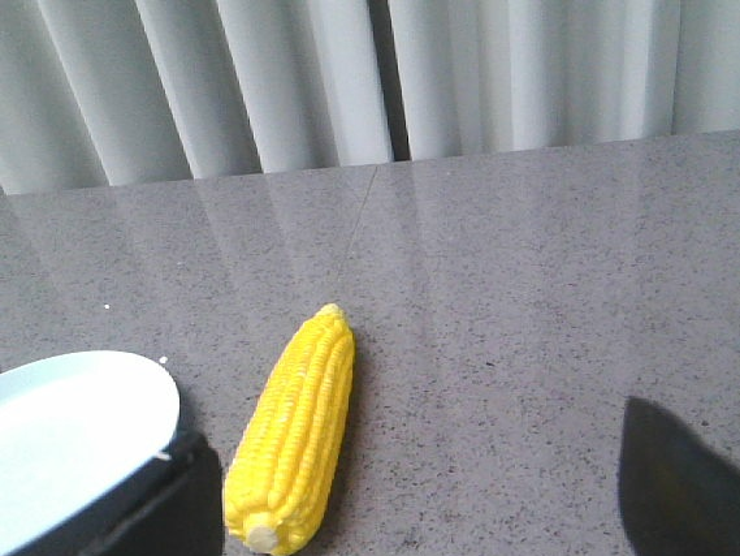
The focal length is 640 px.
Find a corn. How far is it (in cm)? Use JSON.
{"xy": [278, 481], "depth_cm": 29.0}
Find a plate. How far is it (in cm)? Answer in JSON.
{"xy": [85, 416], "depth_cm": 41.1}
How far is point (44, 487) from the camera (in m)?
0.364
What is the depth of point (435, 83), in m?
0.683
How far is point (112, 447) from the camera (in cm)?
38.5
